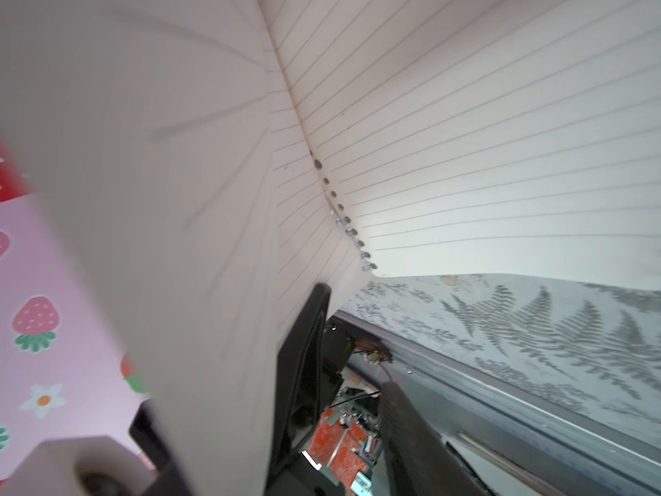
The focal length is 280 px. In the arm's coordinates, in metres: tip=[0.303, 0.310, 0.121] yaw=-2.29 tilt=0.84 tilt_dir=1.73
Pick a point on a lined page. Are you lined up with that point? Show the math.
Lined page: pixel (509, 128)
Going straight down, the gripper lands at: (449, 175)
Offset right in the image ≈ 0.011 m
Offset up in the image ≈ 0.028 m
Image right, in the arm's axes = (cos(yaw), sin(yaw)) = (cos(-2.29), sin(-2.29)) = (-0.659, -0.752)
Image up, in the arm's axes = (-sin(yaw), cos(yaw)) = (0.752, -0.659)
Move = offset right × image right + offset up × image up = 0.011 × (-0.659, -0.752) + 0.028 × (0.752, -0.659) = (0.014, -0.027) m
Goal = tip + move = (0.303, 0.310) + (0.014, -0.027) = (0.317, 0.283) m
Length of the move = √(0.014² + (-0.027)²) = 0.030 m
Lined up (within 0.02 m)? 0.030 ≥ 0.02, so no
